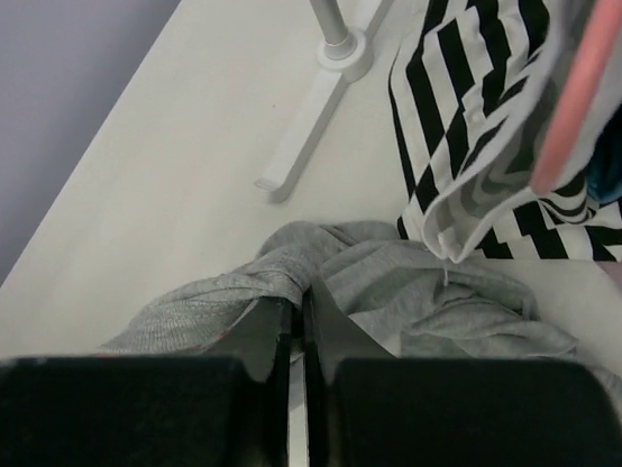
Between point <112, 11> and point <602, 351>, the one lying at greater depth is point <112, 11>.
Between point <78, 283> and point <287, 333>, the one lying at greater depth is point <78, 283>.
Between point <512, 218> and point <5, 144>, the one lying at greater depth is point <5, 144>.
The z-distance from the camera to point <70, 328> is 51.2 centimetres.
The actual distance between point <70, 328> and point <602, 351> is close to 53.3 centimetres.
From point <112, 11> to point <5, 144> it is 23.2 centimetres.
